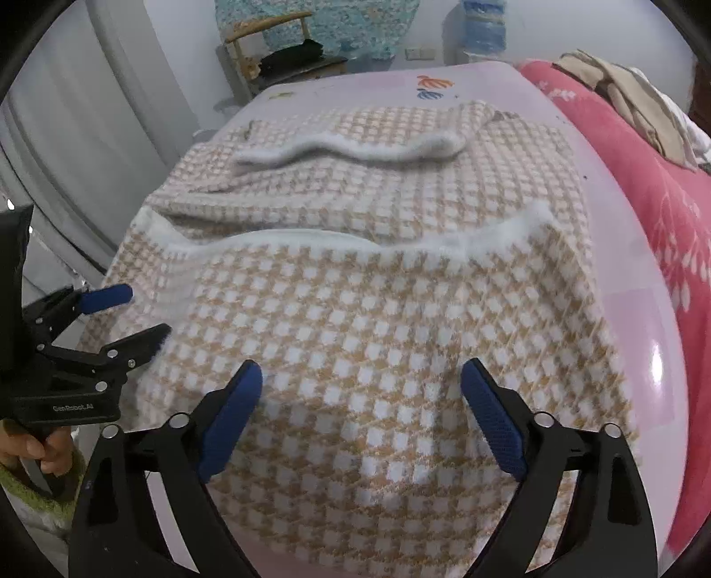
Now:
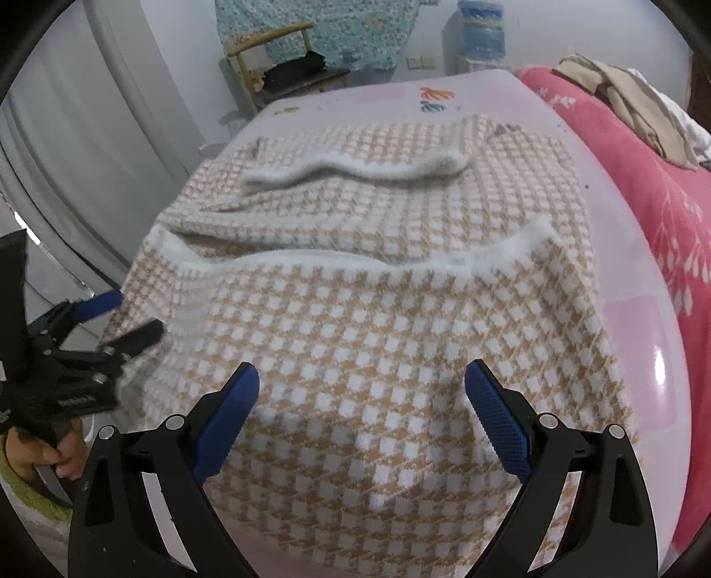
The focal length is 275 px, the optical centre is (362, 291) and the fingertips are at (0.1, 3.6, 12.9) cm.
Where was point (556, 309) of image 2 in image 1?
[554, 296]
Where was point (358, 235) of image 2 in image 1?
[348, 215]
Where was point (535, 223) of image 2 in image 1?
[532, 207]
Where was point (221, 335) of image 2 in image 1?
[203, 317]
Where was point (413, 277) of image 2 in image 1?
[405, 258]
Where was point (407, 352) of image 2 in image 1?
[397, 336]
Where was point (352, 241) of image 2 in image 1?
[341, 220]
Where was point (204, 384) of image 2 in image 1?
[184, 367]
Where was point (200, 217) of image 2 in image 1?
[188, 198]
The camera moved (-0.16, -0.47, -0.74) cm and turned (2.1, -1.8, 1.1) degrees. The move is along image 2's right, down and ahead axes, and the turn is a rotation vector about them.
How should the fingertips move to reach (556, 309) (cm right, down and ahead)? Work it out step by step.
In image 1: (554, 296)
Lens distortion: too large to triangulate
Estimated depth ≈ 11.6 cm
Right of the camera ≈ 10.0 cm
Down from the camera ≈ 0.9 cm
From the fingertips = (right, down, depth) − fingertips = (10.0, 0.9, 11.6) − (0.1, 3.6, 12.9) = (9.9, -2.7, -1.3) cm
Between the fingers? no
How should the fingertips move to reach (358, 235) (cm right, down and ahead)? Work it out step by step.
In image 1: (348, 215)
Lens distortion: too large to triangulate
Estimated depth ≈ 16.0 cm
Right of the camera = (x − centre x) × depth / focal length = (358 − 362) × 16.0 / 275 = -0.2 cm
Down from the camera = (y − centre y) × depth / focal length = (235 − 291) × 16.0 / 275 = -3.3 cm
From the fingertips = (right, down, depth) − fingertips = (-0.2, -3.3, 16.0) − (0.1, 3.6, 12.9) = (-0.3, -6.9, 3.1) cm
Between the fingers? no
